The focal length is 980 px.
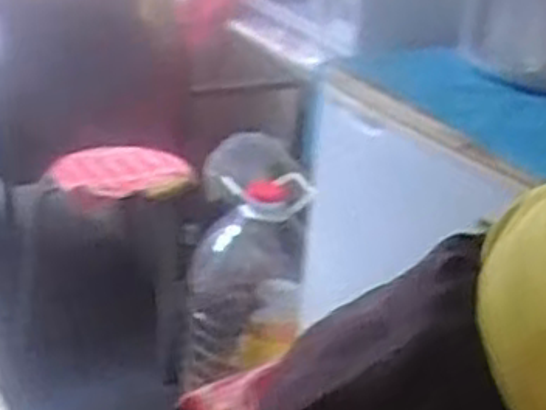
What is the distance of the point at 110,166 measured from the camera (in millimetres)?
2260

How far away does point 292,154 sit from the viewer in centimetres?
253.9

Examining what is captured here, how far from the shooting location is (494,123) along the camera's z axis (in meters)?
1.334

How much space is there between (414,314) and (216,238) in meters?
1.697

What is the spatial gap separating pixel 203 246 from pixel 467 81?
770mm

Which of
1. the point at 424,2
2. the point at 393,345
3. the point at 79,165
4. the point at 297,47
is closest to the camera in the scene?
the point at 393,345

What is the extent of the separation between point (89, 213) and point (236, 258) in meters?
0.486

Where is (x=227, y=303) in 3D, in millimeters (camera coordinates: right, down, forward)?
(-99, 212, 2124)

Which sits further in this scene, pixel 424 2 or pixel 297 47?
pixel 297 47

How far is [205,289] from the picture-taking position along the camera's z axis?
208.6 centimetres

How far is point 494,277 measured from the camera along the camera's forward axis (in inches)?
12.83

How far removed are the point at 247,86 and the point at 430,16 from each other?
44.28 inches

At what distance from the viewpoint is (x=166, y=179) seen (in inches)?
89.62

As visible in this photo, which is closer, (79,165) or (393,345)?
(393,345)

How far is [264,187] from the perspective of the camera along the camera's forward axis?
2.020m

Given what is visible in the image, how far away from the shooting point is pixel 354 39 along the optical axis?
1.887 metres

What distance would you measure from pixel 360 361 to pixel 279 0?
5.652 ft

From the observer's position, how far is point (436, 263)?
34.2 cm

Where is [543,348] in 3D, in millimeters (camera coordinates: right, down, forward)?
(80, 42, 295)

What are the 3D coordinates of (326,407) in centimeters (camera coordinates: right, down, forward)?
(1.8, 6.9, 33.9)

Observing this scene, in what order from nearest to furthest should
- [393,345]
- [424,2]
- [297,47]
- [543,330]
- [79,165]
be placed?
1. [543,330]
2. [393,345]
3. [424,2]
4. [297,47]
5. [79,165]

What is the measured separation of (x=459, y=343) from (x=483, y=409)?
25 millimetres

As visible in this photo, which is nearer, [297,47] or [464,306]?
[464,306]
